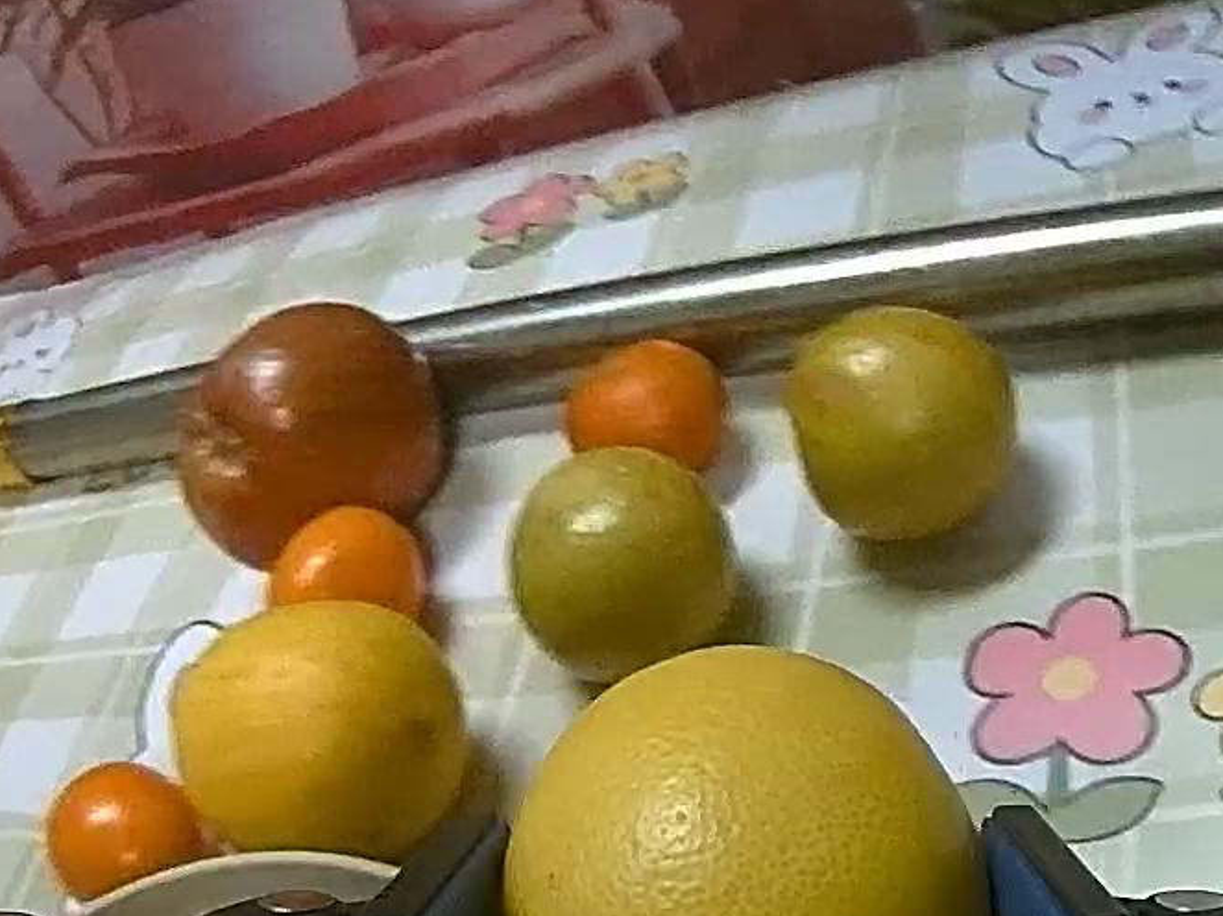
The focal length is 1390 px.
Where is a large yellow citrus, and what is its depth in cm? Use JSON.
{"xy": [741, 879], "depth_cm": 11.7}
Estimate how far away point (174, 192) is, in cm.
73.5
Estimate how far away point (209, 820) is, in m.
0.257
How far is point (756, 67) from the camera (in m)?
0.666
